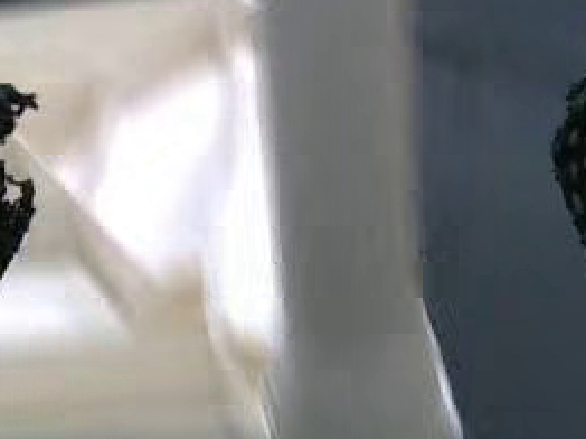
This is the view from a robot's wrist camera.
Question: In this picture, how far from the camera is the leg located at (318, 32)?
(1) 22.5 cm
(2) 45.2 cm
(3) 90.6 cm
(4) 181.8 cm
Answer: 1

Question: From where this photo was taken, how far away is point (323, 135)?
(1) 42.9 cm
(2) 24.0 cm
(3) 76.4 cm
(4) 13.5 cm
Answer: 2

Question: Is point (271, 106) out past 37 cm from the camera?
(1) No
(2) Yes
Answer: 1

Question: Less than 50 cm between the lens and point (285, 303)?
(1) No
(2) Yes
Answer: 2

Question: depth from camera for point (25, 193)
(1) 2.6 cm
(2) 10.2 cm
(3) 5.1 cm
(4) 20.3 cm
Answer: 2

Question: Check whether point (309, 61) lies at a greater depth than point (305, 339).
(1) No
(2) Yes
Answer: 1

Question: From where this photo was taken, how far away is point (318, 316)?
(1) 27.4 cm
(2) 12.9 cm
Answer: 1

Question: Measure how far point (323, 135) and the leg located at (318, 32) are from each other.
(1) 0.3 cm
(2) 2.9 cm
(3) 1.4 cm
(4) 0.7 cm
Answer: 2

